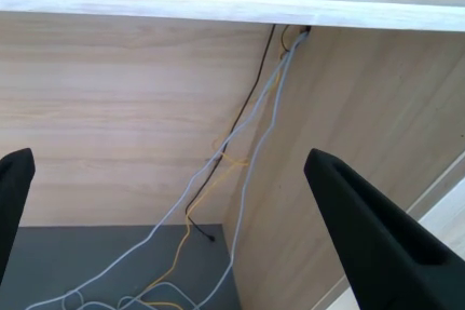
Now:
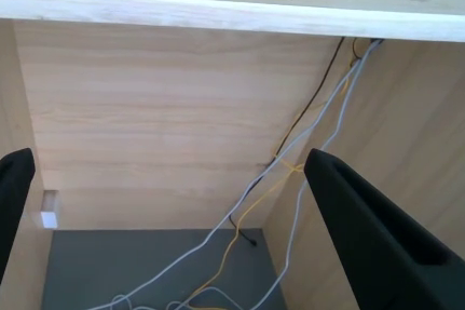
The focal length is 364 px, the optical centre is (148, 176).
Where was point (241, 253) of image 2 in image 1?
[194, 248]
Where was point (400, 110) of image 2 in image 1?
[321, 101]
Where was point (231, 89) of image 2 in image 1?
[168, 83]
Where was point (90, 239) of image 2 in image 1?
[47, 234]
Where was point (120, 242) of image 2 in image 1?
[77, 238]
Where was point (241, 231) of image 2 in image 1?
[197, 227]
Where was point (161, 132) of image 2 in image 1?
[104, 127]
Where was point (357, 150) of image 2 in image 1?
[290, 143]
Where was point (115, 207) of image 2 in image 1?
[70, 203]
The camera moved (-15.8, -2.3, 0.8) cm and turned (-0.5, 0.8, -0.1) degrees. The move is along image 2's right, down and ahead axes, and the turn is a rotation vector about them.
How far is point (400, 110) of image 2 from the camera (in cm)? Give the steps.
Match in image 1: (321, 101)
Lens distortion: small
Corrected for the turn = (321, 101) rotated by (0.5, -0.8, 0.1) degrees = (315, 98)
Disparity in x = 315 - 400 = -85 px
Pixels from centre = 315 - 148 = 167 px
Depth = (focal length · move right - pixels from centre · move ahead) / disparity = (364 · (-15.8) - 167 · 0.8) / (-85) = (-5751.2 - 133.6) / (-85) = -5884.8 / (-85) = 69.2 cm
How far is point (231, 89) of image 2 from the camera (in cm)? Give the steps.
Match in image 1: (168, 83)
Lens distortion: small
Corrected for the turn = (168, 83) rotated by (0.5, -0.8, 0.1) degrees = (163, 80)
Disparity in x = 163 - 231 = -68 px
Pixels from centre = 163 - 148 = 15 px
Depth = (focal length · move right - pixels from centre · move ahead) / disparity = (364 · (-15.8) - 15 · 0.8) / (-68) = (-5751.2 - 12) / (-68) = -5763.2 / (-68) = 84.8 cm
